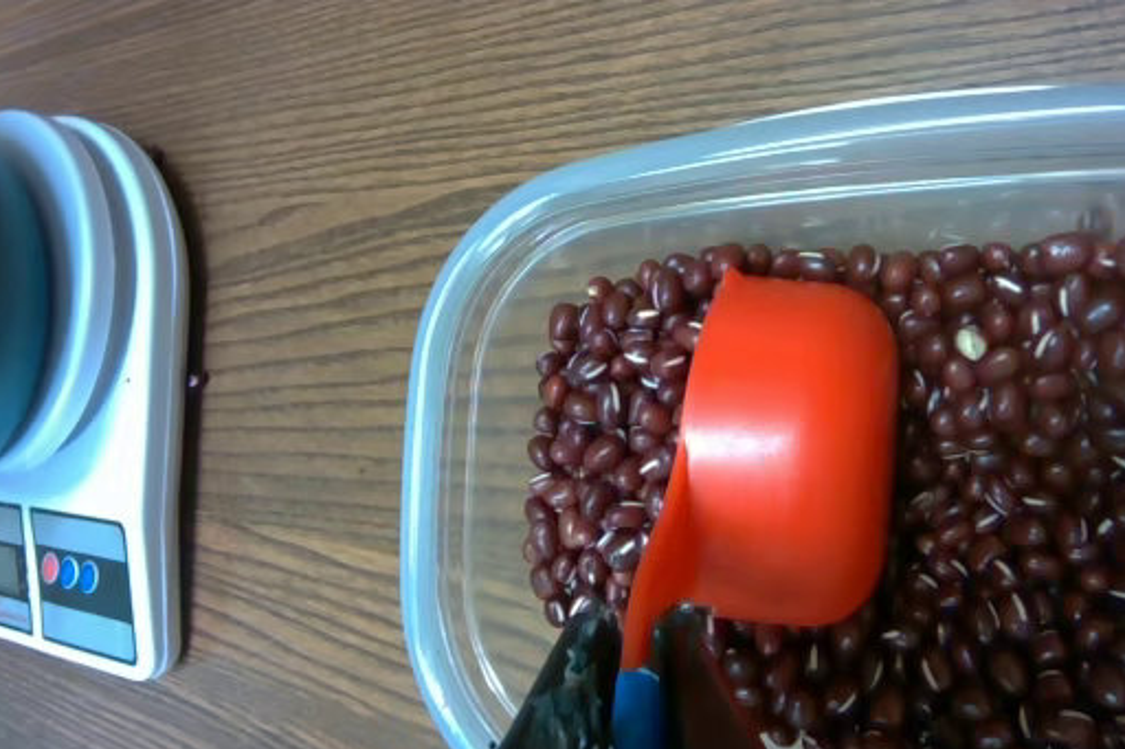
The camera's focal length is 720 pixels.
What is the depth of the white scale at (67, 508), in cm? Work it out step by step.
Physical span ≈ 21.5 cm
Edges: (65, 658), (79, 120)
Span in pixels = √((79 - 65)² + (658 - 120)²) = 538 px
Distance = focal length × physical span / span in pixels = 720 × 21.5 / 538 = 28.8 cm
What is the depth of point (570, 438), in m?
0.145
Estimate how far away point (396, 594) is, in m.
0.231
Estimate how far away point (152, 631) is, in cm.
26.3
